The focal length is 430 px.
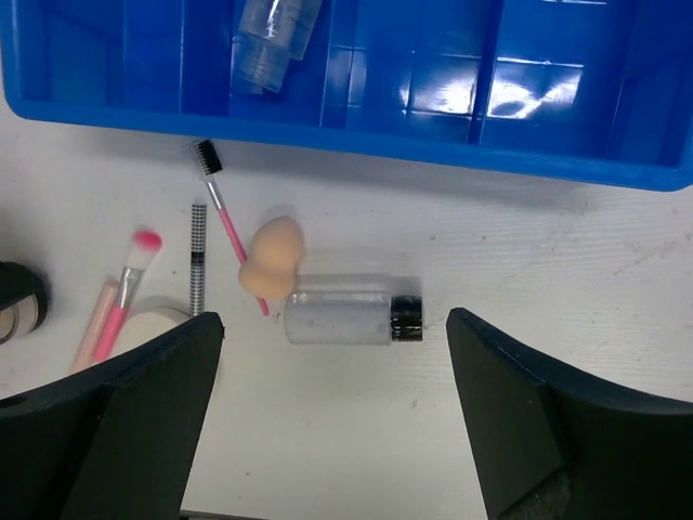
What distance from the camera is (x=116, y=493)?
0.270ft

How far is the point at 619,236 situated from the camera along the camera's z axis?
10.37 inches

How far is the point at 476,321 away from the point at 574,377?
42 mm

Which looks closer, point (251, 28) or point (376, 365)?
point (251, 28)

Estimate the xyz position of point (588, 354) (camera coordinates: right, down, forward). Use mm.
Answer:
(159, 61, 282)

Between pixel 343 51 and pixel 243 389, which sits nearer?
pixel 343 51

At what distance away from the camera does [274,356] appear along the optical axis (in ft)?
1.07

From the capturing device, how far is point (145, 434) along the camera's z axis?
94mm

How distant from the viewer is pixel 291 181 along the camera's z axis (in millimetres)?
295

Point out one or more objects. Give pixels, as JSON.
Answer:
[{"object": "clear bottle", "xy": [276, 43]}]

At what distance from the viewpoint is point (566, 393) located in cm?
7.3

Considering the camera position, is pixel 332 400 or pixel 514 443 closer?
pixel 514 443

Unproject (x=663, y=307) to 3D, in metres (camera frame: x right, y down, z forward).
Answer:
(0.199, 0.028, 0.267)

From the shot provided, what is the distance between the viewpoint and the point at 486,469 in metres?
0.11

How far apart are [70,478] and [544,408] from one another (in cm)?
8.1

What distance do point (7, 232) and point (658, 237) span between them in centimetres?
47.9

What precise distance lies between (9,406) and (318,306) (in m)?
0.22

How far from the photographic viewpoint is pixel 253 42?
0.799 ft
